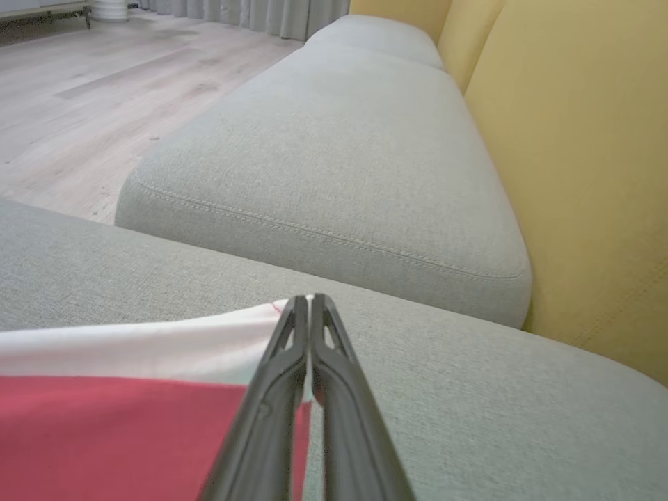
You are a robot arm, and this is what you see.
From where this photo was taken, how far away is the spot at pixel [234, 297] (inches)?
about 9.7 inches
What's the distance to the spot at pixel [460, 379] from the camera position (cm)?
about 23.4 centimetres
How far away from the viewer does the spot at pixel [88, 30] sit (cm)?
about 223.8 centimetres
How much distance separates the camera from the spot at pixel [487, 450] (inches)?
about 7.6 inches
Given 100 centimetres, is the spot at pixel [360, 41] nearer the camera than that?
no
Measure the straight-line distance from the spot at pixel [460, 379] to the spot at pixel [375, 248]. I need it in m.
about 0.194 metres
